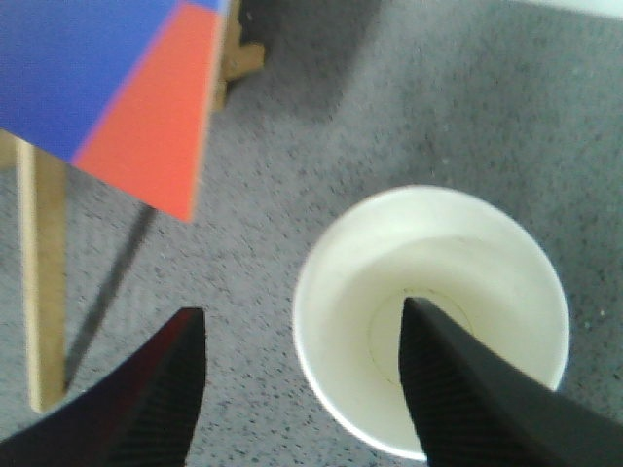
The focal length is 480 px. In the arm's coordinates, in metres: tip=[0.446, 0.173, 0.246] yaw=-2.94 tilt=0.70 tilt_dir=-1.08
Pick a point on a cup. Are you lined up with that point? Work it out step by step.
Cup: at (435, 243)
Where the gripper would land if lowered straight down: (339, 343)
Gap right in the image ≈ 0.039 m
Gap up in the image ≈ 0.039 m
Image right, in the arm's axes = (cos(yaw), sin(yaw)) = (cos(-2.94), sin(-2.94)) = (-0.980, -0.200)
Image up, in the arm's axes = (-sin(yaw), cos(yaw)) = (0.200, -0.980)
Move = gap right × image right + gap up × image up = 0.039 × (-0.980, -0.200) + 0.039 × (0.200, -0.980) = (-0.030, -0.046) m
New position = tip + move = (0.446, 0.173) + (-0.030, -0.046) = (0.416, 0.127) m
Length of the move = √((-0.030)² + (-0.046)²) = 0.055 m
Lined up (within 0.02 m)? 0.055 ≥ 0.02, so no
